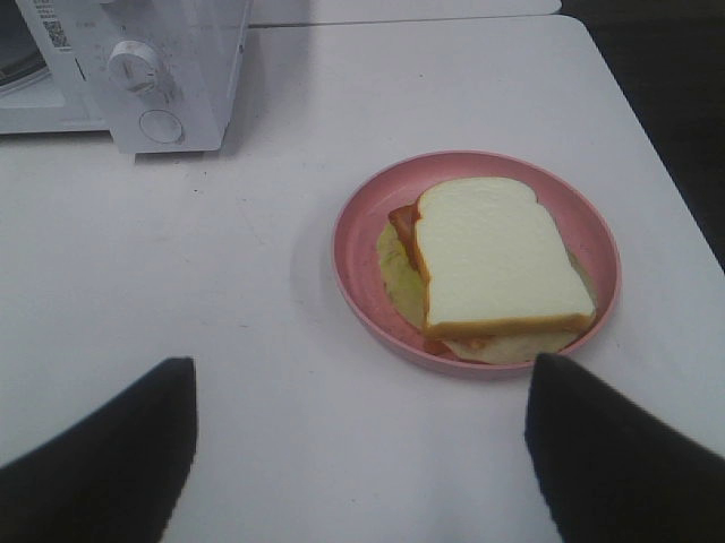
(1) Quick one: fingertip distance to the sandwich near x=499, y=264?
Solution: roughly 0.282 meters
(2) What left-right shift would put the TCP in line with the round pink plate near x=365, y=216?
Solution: 0.010 meters to the right
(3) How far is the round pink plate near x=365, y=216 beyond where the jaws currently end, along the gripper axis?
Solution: roughly 0.345 meters
